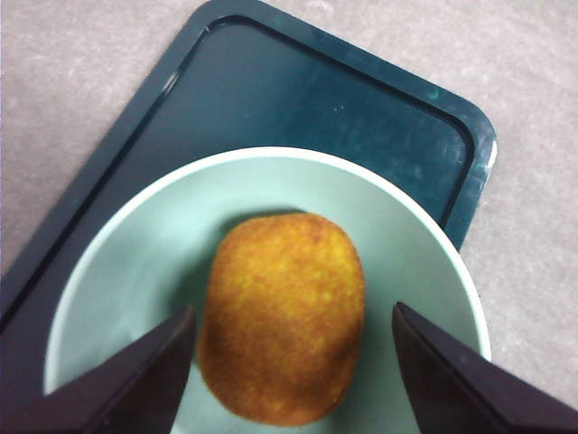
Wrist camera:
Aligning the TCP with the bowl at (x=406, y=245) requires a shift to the right.
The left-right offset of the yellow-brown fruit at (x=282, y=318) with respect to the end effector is 0.5 cm to the left.
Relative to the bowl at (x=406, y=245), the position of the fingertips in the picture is lower.
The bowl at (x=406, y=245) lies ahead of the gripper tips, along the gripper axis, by 1.8 cm.
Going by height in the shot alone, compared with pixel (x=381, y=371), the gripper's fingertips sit higher.
